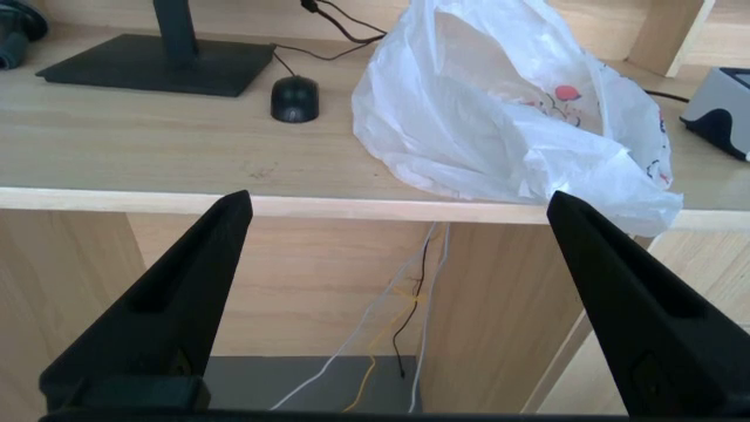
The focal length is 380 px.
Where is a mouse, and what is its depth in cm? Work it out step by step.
Position in the image: (295, 109)
Opposite edges: (271, 99), (318, 99)
Apparent span = 318 - 271 = 47 px
True span: about 5.0 cm
Distance = focal length * true span / apparent span = 380 * 5.0 / 47 = 40.4 cm
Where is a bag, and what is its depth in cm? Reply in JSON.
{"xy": [498, 118], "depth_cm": 23.8}
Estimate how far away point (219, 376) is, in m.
1.16
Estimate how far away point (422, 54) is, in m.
0.32
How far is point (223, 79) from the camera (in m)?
0.47
